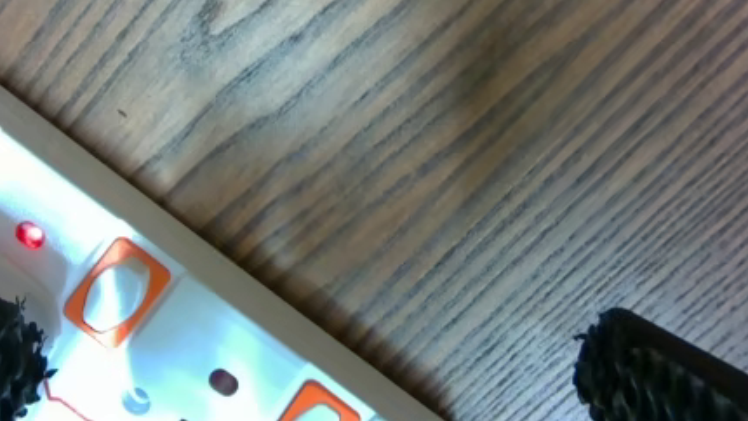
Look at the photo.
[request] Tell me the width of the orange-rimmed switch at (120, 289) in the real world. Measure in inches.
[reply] The orange-rimmed switch at (120, 289): about 0.8 inches.
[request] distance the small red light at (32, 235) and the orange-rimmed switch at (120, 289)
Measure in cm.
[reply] Close to 2.3 centimetres.
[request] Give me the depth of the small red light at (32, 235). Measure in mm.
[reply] Around 125 millimetres.
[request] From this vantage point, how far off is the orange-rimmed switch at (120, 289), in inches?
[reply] I'd estimate 4.9 inches.
